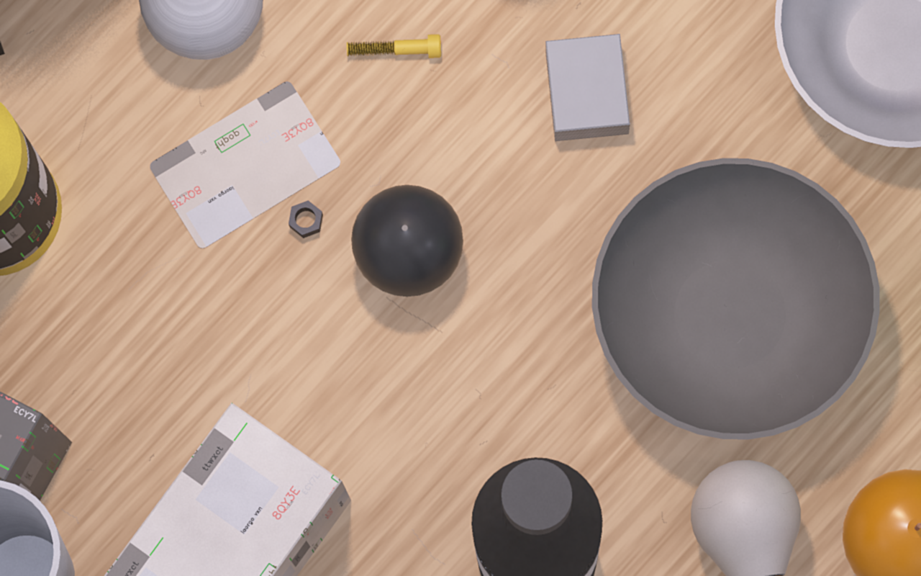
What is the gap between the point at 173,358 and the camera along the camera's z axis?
1469 millimetres

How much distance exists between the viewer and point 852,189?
4.848ft

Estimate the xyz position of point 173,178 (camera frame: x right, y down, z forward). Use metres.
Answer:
(-0.149, -0.057, 1.488)

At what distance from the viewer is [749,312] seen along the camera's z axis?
146.2 centimetres

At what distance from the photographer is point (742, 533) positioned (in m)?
1.391

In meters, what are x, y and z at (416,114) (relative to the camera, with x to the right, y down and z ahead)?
(-0.023, -0.090, 1.492)

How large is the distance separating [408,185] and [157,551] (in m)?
0.225

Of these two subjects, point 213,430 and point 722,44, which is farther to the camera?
point 722,44

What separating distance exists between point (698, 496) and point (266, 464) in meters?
0.213

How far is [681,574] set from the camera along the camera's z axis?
4.722 ft

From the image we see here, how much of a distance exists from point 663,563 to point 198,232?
0.293m

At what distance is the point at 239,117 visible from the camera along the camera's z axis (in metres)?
1.493

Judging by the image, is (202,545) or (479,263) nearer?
(202,545)

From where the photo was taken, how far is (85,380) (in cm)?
146.8

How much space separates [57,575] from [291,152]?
27.0 cm

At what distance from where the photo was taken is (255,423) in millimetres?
1387
